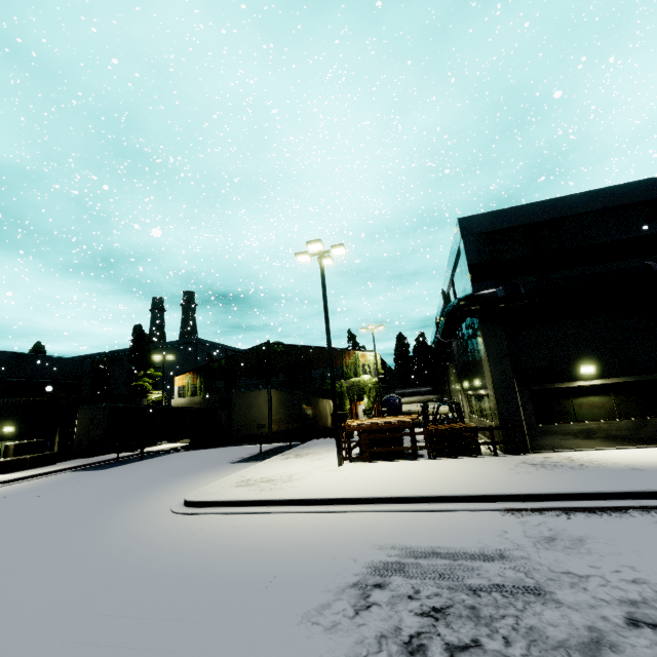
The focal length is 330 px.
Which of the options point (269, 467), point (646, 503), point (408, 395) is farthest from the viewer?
point (408, 395)

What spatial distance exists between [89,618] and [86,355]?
70866 mm

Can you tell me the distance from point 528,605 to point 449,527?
2.86 m

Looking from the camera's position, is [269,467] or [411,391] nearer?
[269,467]

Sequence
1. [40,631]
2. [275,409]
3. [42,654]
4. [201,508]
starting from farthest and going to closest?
[275,409]
[201,508]
[40,631]
[42,654]

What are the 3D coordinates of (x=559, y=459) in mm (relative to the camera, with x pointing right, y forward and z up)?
(8065, 11445, -4560)

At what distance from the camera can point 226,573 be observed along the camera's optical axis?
606 centimetres

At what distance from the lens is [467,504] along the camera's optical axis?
8.30 meters

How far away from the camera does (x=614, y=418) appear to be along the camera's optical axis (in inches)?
525

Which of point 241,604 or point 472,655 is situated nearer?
point 472,655

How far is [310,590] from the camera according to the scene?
524cm

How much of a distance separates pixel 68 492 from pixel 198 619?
1486 cm

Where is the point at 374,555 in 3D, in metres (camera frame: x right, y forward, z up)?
(0.86, 6.21, -4.30)

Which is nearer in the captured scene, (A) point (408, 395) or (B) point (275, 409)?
(B) point (275, 409)

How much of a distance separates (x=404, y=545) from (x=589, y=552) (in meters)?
3.11

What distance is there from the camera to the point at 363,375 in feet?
109

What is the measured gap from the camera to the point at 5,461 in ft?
71.5

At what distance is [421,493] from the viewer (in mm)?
8852

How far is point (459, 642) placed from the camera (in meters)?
3.87

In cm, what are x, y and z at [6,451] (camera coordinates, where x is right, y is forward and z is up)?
(-2198, 2244, -838)

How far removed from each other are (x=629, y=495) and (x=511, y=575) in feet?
15.8

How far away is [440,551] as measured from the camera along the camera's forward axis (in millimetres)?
6125

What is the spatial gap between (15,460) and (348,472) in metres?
24.4
